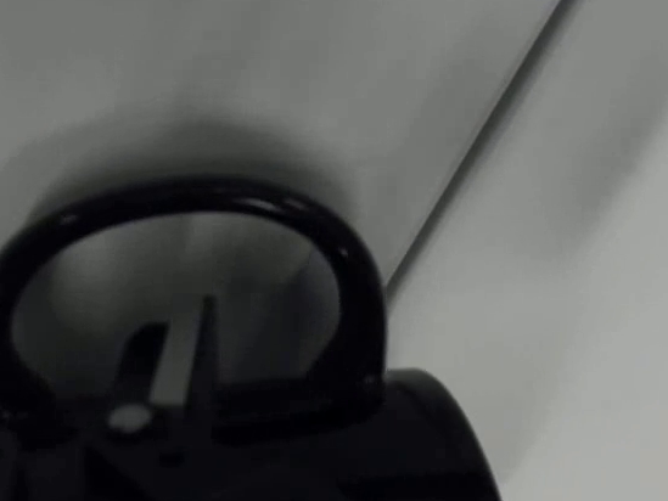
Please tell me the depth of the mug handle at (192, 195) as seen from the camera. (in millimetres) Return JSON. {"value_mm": 172}
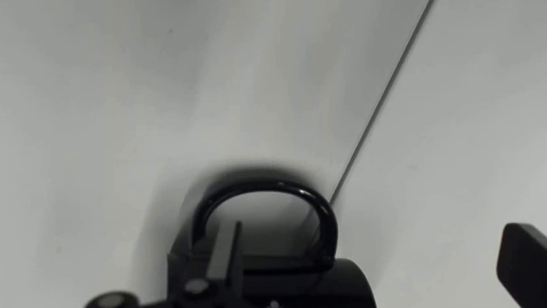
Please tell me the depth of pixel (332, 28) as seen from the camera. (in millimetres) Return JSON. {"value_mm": 233}
